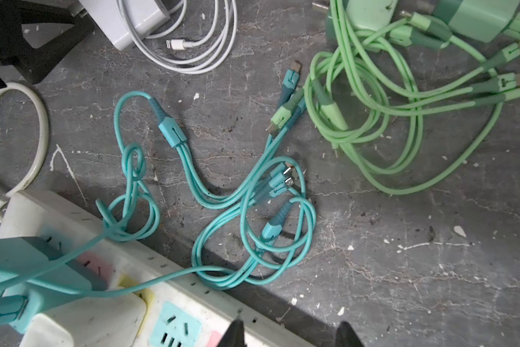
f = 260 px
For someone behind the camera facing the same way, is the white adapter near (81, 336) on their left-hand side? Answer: yes
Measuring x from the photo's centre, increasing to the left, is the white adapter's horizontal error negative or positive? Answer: positive
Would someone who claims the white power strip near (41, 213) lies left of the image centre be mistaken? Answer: no
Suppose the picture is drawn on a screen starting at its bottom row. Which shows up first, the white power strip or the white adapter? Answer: the white adapter
